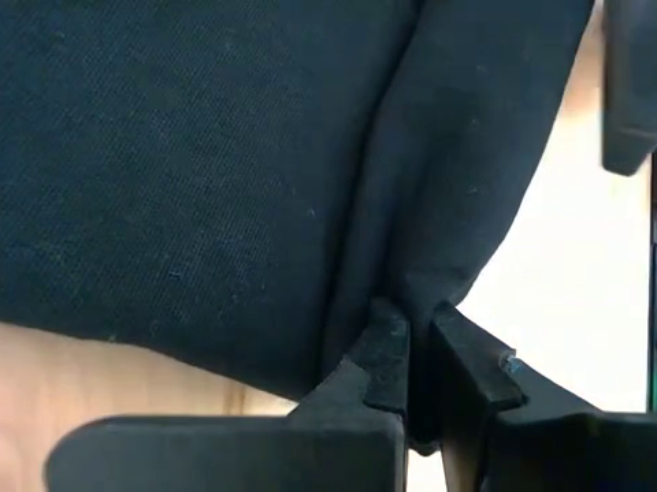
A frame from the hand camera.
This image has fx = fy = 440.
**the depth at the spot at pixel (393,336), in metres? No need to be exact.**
0.08 m

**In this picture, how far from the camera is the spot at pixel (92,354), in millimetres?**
88 mm

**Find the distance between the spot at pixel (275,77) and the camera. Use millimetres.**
111 mm

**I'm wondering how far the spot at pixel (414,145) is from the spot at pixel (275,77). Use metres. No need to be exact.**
0.04 m

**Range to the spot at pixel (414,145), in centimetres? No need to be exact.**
12 cm

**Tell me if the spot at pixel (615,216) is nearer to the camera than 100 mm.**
no

